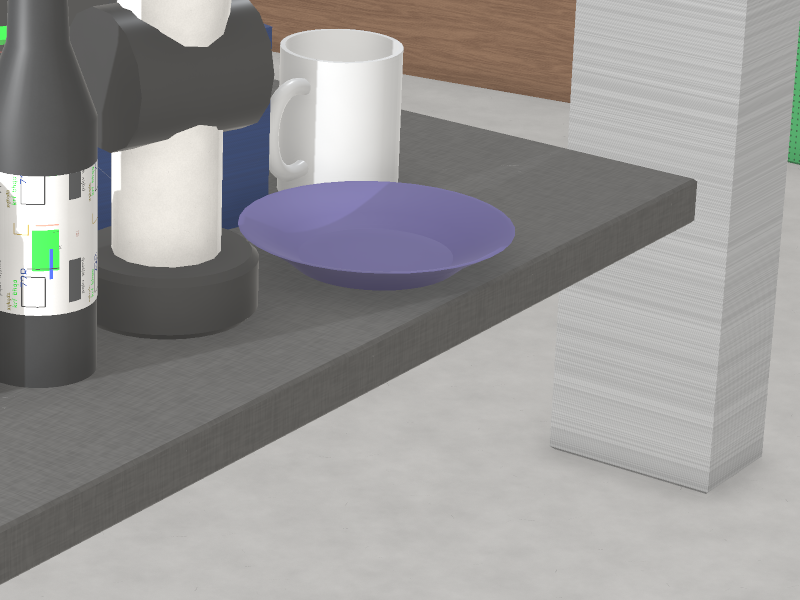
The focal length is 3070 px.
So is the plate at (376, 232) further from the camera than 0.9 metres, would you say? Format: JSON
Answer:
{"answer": true}
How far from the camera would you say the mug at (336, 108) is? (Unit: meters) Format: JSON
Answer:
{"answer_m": 1.84}
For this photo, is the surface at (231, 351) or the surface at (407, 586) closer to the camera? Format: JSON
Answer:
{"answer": "surface at (231, 351)"}
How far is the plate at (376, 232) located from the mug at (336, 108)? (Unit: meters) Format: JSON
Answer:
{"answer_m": 0.08}
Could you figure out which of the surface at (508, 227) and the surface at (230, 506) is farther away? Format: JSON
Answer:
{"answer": "surface at (230, 506)"}
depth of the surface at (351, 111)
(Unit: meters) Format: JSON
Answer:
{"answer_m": 1.85}
